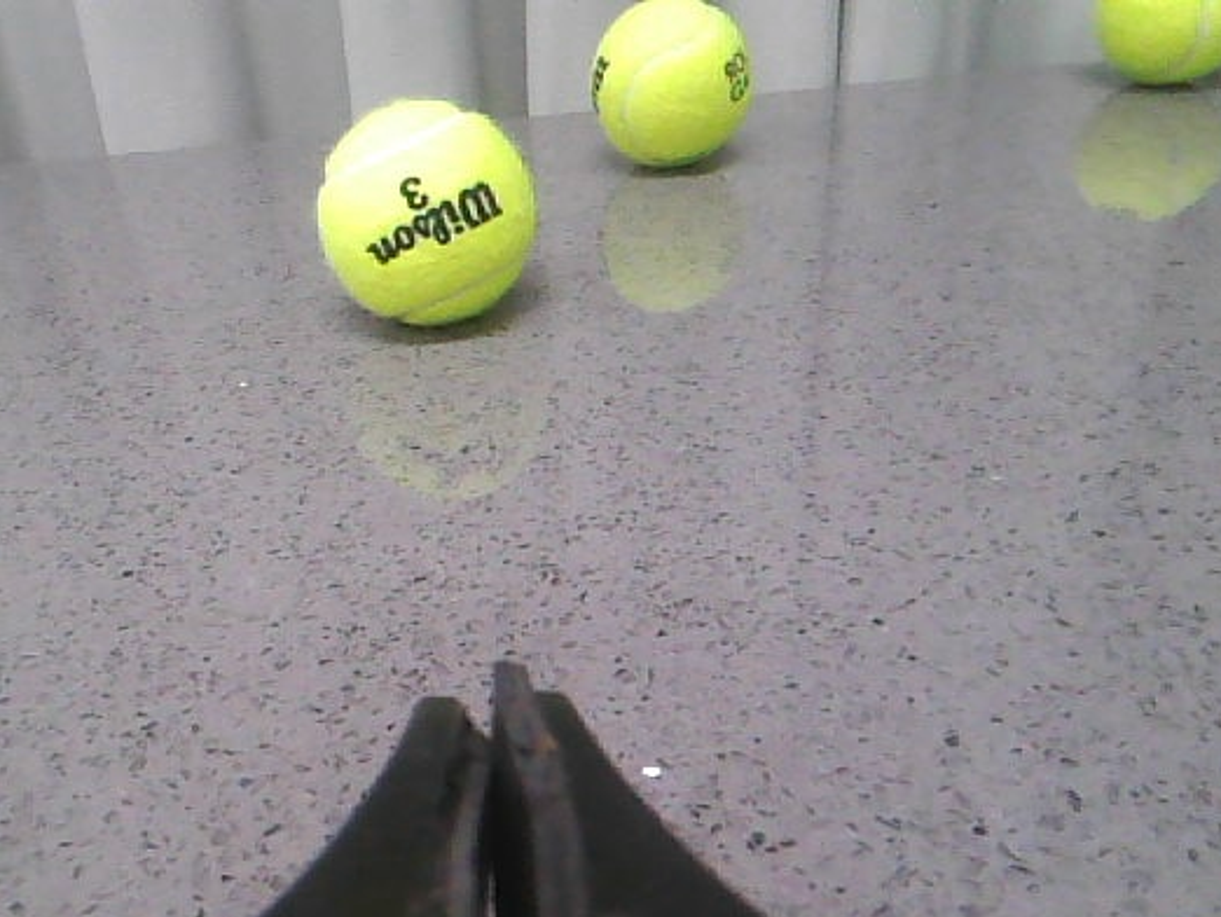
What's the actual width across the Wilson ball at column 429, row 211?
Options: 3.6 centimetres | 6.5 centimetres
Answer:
6.5 centimetres
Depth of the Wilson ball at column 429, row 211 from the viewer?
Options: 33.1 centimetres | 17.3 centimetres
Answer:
33.1 centimetres
